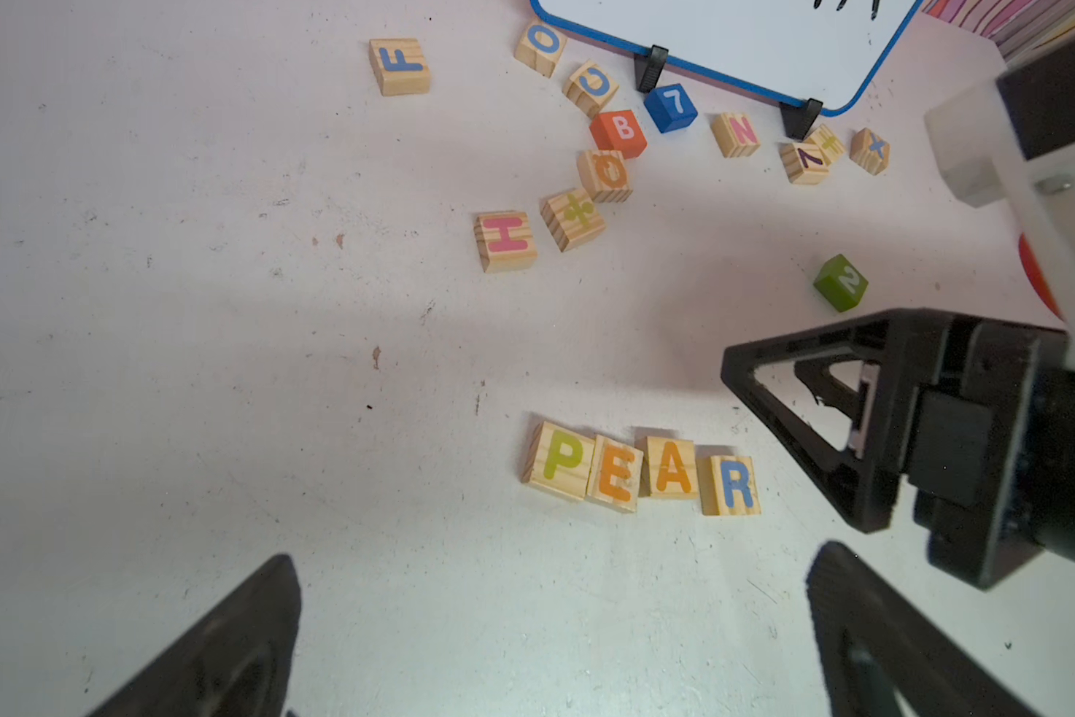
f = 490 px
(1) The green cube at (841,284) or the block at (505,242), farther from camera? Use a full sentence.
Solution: Of the green cube at (841,284) and the block at (505,242), the more remote from the camera is the green cube.
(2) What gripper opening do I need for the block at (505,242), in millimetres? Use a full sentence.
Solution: The real width of the block at (505,242) is roughly 33 mm.
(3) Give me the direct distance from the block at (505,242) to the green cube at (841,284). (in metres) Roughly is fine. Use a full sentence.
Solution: Measured point to point, the block at (505,242) and the green cube at (841,284) are 0.26 m apart.
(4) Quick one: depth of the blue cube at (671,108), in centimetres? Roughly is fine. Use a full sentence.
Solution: Relative to the camera, the blue cube at (671,108) sits at a depth of 37 cm.
